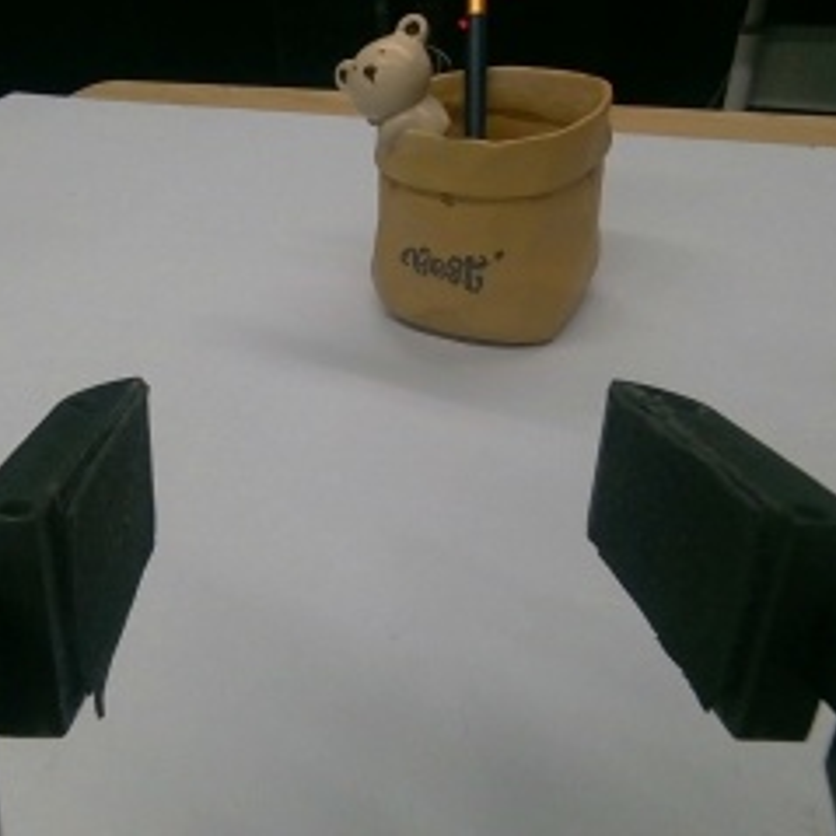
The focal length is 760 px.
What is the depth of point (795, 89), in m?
1.42
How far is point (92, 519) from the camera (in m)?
0.08
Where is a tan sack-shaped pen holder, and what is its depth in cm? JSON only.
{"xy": [487, 208], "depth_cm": 24.1}
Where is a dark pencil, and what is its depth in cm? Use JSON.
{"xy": [477, 57], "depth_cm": 26.2}
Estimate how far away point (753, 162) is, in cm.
35.9
